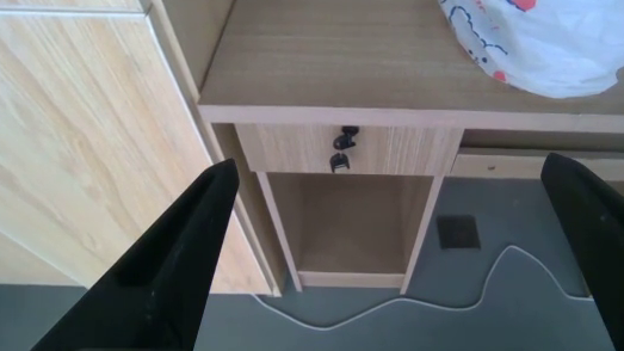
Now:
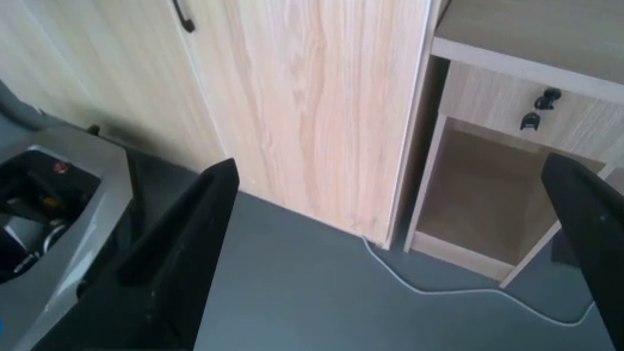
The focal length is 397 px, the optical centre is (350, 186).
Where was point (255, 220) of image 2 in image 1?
hidden
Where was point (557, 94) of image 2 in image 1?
[354, 129]
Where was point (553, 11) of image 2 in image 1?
[328, 38]
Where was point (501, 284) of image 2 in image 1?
[401, 291]
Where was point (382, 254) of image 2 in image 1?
[276, 303]
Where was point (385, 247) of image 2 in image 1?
[277, 295]
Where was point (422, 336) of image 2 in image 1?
out of view
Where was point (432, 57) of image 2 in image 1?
[213, 124]
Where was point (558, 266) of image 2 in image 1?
[447, 253]
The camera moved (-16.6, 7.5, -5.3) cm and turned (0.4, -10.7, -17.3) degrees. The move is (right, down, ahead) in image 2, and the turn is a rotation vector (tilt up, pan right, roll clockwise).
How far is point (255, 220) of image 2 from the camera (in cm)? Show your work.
Match in image 1: hidden, so can't triangulate
Depth by eye ≈ 111.0 cm
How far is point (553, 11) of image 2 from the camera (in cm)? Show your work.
Match in image 1: (328, 38)
Lens distortion: small
Corrected for the turn = (328, 38) rotated by (-0.4, 10.7, 17.3) degrees = (447, 50)
Disparity in x = 447 - 553 = -106 px
Pixels from centre = 447 - 350 = 97 px
Depth = (focal length · move right - pixels from centre · move ahead) / disparity = (397 · (-16.6) - 97 · (-5.3)) / (-106) = (-6590.2 - (-514.1)) / (-106) = -6076.1 / (-106) = 57.3 cm
